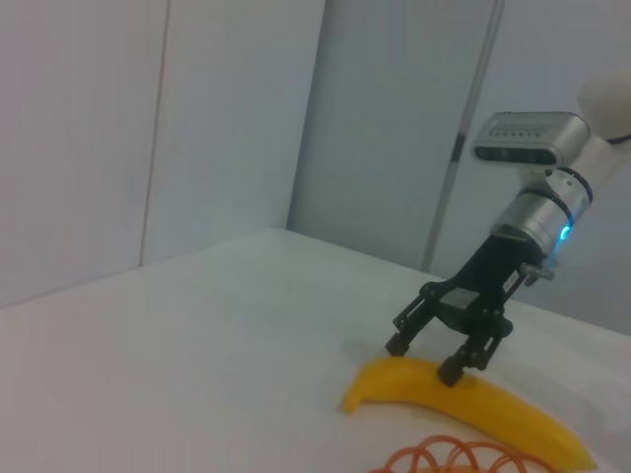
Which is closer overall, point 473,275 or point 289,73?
point 473,275

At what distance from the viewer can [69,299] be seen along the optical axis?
552 mm

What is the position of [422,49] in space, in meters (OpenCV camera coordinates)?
(0.153, -0.256, 0.815)

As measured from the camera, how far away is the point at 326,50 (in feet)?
2.853

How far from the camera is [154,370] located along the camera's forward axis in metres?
0.464

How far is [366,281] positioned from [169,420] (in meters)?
0.398

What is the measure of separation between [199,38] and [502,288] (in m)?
0.390

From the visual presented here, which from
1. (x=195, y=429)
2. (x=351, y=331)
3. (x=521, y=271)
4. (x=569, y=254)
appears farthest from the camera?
(x=569, y=254)

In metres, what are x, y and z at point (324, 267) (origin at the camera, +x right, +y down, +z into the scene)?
(0.021, 0.037, 0.782)

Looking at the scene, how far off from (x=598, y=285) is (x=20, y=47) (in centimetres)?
70.7

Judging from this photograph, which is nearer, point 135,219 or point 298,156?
point 135,219

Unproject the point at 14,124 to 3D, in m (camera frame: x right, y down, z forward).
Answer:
(-0.225, -0.088, 0.464)

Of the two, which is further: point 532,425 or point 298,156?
point 298,156

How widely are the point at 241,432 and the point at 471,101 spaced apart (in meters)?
0.568

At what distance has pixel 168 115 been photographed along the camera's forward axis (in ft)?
2.024

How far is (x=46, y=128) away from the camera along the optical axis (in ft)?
1.614

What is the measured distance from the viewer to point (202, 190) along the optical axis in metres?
0.714

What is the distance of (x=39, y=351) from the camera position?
0.459 meters

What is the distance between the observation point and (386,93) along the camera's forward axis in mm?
846

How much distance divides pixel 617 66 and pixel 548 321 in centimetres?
32.0

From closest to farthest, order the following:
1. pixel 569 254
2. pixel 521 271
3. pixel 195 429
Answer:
pixel 195 429 → pixel 521 271 → pixel 569 254

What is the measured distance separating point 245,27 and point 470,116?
32.0 centimetres

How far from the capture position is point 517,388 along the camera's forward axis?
0.555 m
